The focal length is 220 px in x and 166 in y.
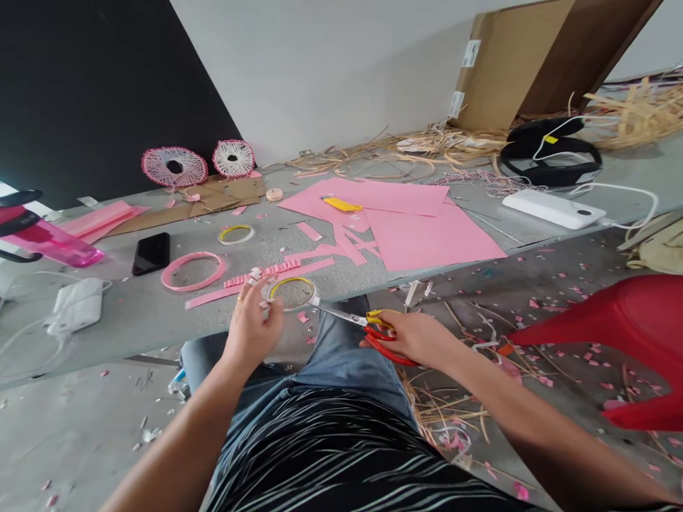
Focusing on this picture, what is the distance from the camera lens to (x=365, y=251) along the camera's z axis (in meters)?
0.460

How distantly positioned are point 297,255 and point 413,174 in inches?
19.36

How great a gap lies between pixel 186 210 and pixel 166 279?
375 millimetres

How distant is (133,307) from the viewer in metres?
0.433

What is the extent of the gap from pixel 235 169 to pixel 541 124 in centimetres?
93.0

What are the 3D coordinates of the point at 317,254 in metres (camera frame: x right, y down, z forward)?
(-0.050, -0.005, 0.472)

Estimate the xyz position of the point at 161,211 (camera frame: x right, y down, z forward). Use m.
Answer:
(-0.589, -0.194, 0.712)

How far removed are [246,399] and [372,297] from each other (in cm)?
92.1

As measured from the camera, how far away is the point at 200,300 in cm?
42.1

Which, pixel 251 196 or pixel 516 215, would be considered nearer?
pixel 516 215

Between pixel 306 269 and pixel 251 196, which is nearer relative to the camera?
pixel 306 269

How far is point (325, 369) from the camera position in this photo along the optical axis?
493 millimetres

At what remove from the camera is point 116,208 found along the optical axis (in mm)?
759

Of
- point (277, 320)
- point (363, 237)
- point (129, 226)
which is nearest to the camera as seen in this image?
point (277, 320)

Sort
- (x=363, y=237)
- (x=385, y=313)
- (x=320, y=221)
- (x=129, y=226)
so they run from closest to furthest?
1. (x=385, y=313)
2. (x=363, y=237)
3. (x=320, y=221)
4. (x=129, y=226)

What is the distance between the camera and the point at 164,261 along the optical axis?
0.524 meters

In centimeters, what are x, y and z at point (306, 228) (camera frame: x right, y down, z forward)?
(-8.7, -8.8, 54.4)

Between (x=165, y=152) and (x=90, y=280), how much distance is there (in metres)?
0.597

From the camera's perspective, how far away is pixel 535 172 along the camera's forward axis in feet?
1.785

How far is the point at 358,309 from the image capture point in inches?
24.53

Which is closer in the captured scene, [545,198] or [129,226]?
[545,198]

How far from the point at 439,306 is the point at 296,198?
3.378 feet

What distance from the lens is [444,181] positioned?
0.624 metres
